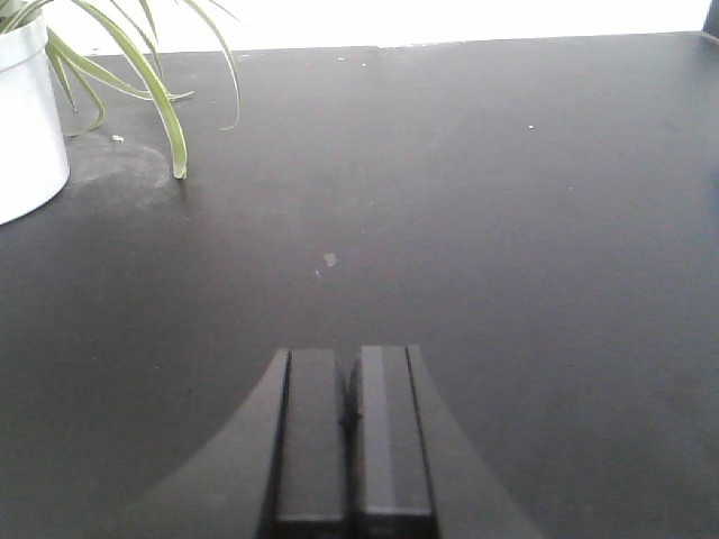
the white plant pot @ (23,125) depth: 40 centimetres
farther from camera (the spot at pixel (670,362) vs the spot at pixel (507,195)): the spot at pixel (507,195)
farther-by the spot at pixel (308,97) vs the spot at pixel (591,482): 38 centimetres
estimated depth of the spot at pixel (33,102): 41 centimetres
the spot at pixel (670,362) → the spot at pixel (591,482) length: 9 centimetres
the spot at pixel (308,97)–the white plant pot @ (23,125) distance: 30 centimetres
